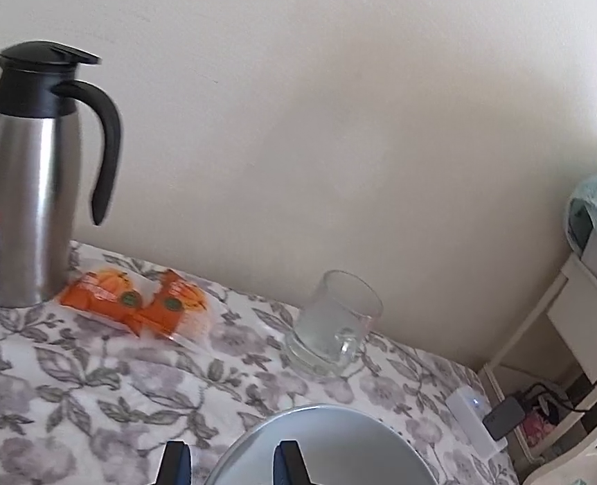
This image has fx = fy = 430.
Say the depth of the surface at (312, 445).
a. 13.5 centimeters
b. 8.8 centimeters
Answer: a
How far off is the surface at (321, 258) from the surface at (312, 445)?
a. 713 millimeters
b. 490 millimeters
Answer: b
